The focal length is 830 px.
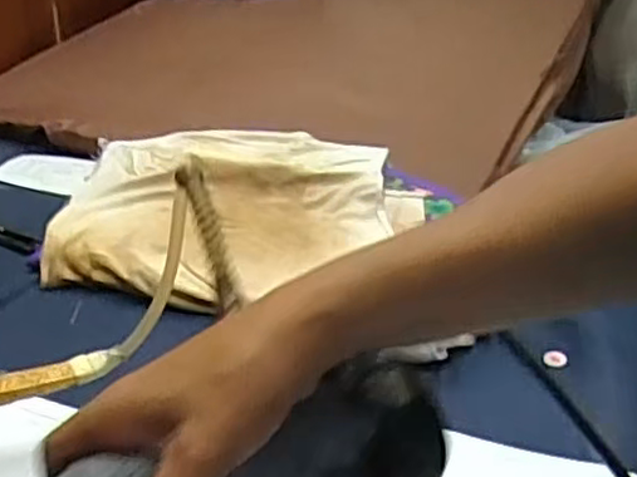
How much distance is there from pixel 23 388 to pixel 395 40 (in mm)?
1099

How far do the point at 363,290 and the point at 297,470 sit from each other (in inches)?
3.32

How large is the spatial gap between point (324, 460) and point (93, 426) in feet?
0.317

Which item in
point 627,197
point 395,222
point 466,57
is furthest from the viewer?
point 466,57

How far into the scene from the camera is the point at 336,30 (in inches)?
56.50

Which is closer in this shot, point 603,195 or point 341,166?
point 603,195

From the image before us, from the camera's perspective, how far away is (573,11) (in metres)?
1.676

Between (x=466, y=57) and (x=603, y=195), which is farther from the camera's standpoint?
(x=466, y=57)

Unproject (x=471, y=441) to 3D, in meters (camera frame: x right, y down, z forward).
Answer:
(0.102, 0.138, 0.586)

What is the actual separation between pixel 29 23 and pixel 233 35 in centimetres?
34.6

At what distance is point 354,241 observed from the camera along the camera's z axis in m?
0.765

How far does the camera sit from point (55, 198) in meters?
0.842

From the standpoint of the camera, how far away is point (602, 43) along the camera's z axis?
95.52 inches

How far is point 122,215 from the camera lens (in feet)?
2.543

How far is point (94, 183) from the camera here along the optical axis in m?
0.846

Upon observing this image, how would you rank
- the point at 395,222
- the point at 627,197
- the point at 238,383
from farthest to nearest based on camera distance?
1. the point at 395,222
2. the point at 627,197
3. the point at 238,383

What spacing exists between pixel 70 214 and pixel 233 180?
0.162m

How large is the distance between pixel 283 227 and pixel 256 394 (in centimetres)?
48.1

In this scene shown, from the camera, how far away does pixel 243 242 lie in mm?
749

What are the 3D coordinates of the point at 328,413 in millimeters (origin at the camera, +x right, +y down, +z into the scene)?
(3, 73, 349)

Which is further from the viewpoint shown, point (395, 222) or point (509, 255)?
point (395, 222)

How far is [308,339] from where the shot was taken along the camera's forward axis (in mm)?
313

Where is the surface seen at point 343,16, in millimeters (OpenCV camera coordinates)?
(41, -380, 1436)
